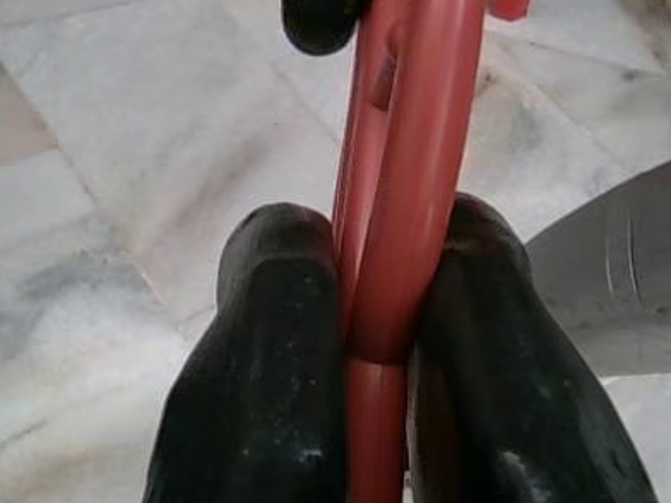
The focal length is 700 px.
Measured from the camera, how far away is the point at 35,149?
875 millimetres

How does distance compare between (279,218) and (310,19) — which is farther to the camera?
(310,19)

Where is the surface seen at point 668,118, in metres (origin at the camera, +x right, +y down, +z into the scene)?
(0.491, -0.196, 1.020)

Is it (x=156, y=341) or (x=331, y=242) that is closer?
(x=331, y=242)

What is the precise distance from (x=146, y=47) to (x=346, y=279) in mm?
967

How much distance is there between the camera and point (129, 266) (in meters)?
0.828

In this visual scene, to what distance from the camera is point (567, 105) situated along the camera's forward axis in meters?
1.007

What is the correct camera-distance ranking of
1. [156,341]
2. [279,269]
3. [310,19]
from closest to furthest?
[279,269], [310,19], [156,341]

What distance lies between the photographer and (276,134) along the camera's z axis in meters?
0.927

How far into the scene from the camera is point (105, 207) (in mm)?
855

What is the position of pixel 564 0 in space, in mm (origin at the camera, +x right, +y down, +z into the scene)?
(368, -404, 1094)

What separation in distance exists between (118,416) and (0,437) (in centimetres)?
12.3

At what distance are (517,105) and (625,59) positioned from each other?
21.1cm

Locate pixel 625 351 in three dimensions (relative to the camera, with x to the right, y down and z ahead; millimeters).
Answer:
(135, 46, 331)

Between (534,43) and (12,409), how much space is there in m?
0.873

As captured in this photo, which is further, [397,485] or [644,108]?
[644,108]

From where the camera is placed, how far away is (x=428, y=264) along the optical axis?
0.243ft

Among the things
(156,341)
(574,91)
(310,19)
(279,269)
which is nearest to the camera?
(279,269)

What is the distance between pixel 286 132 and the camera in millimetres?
931

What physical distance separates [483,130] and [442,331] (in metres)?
0.941

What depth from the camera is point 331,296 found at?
0.221 ft

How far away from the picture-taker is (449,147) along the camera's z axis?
72 millimetres

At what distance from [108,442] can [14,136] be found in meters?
0.419
